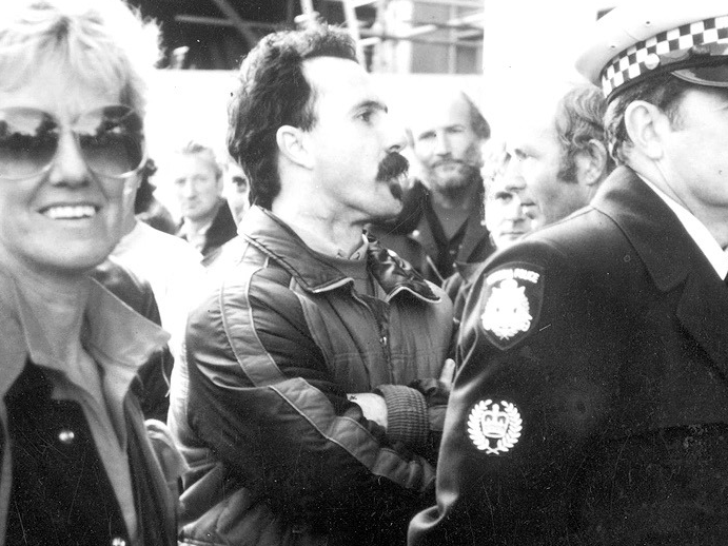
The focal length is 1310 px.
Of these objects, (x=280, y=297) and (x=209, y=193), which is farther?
(x=209, y=193)

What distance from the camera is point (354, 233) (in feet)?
8.78

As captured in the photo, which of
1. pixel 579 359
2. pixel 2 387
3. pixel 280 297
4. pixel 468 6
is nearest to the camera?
pixel 2 387

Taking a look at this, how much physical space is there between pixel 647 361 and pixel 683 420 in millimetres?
109

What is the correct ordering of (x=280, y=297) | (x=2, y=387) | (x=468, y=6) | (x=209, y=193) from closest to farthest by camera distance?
1. (x=2, y=387)
2. (x=280, y=297)
3. (x=468, y=6)
4. (x=209, y=193)

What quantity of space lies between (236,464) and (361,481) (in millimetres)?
241

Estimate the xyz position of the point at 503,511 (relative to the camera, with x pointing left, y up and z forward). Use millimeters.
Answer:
(-220, -379, 2062)

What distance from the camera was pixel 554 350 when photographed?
204cm

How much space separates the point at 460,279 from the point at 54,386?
2283 millimetres

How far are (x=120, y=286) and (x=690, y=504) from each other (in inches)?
38.2

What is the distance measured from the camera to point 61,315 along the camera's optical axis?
184 cm

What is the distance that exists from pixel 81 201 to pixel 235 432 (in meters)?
0.65

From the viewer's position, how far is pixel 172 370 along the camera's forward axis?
2878mm

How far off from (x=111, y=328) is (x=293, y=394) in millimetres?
507

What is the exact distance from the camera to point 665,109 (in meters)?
2.20

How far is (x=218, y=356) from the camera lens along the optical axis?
239cm

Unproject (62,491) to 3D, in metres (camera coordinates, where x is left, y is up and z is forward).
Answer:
(0.39, -0.29, 1.72)

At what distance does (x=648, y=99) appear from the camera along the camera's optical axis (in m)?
2.23

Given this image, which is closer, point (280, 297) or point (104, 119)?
point (104, 119)

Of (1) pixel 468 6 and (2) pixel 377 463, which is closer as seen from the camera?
(2) pixel 377 463

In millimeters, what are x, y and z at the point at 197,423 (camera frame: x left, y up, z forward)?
(307, -278, 2438)

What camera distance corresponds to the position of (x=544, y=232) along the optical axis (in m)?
2.14

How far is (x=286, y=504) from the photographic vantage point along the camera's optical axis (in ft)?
7.65
